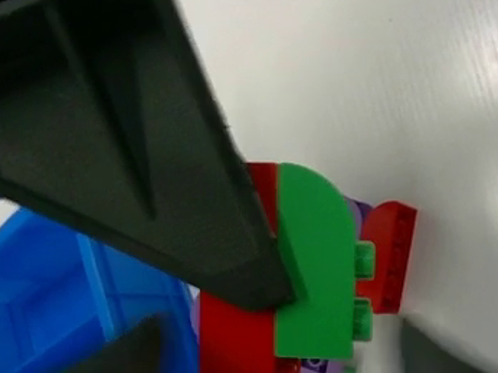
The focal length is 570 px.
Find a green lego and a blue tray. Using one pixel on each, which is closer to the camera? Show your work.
Green lego: pixel (318, 326), depth: about 13.5 cm
Blue tray: pixel (41, 297), depth: about 50.5 cm
Depths: 13.5 < 50.5
Answer: green lego
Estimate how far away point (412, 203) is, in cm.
33.6
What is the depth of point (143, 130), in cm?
12.8
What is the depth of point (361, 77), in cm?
35.9
